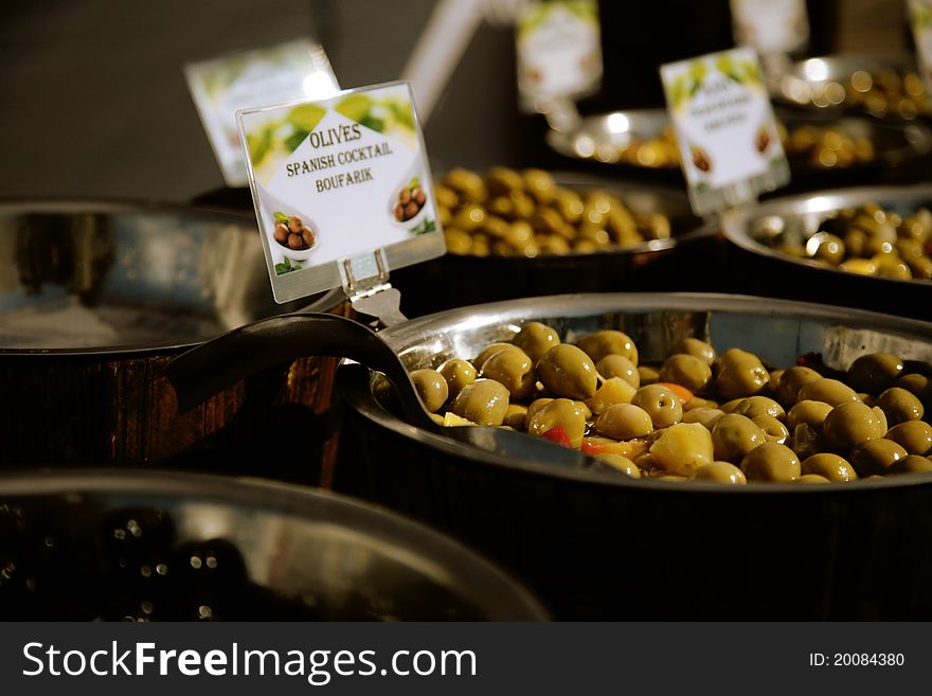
### Teleop here, how wide is the white sign card at x=339, y=185 so I can set the jaws?
Probably around 10.1 cm.

### In the actual world, the white sign card at x=339, y=185 is how far from the bowl of green olives at x=551, y=239?
Close to 33.1 cm.

### width of the sign clip holder at x=371, y=287?
I'd say 2.2 cm.

